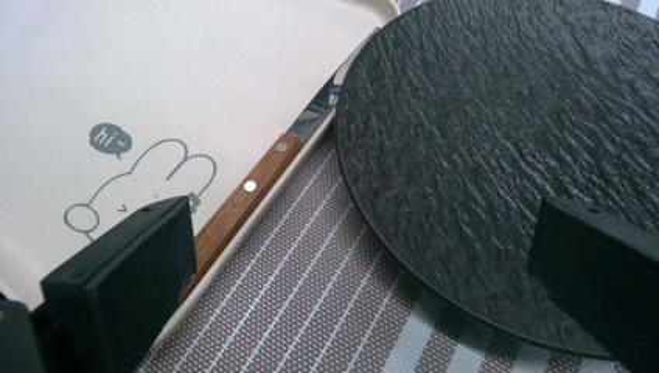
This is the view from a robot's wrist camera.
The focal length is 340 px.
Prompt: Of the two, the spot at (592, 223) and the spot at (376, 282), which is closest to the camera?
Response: The spot at (592, 223)

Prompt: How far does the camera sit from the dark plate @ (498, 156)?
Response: 17.3 cm

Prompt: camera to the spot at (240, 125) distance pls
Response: 20.4 cm

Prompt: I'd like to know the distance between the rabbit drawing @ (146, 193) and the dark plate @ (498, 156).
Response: 19.0 cm

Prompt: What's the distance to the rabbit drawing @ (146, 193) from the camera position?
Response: 18.6 cm

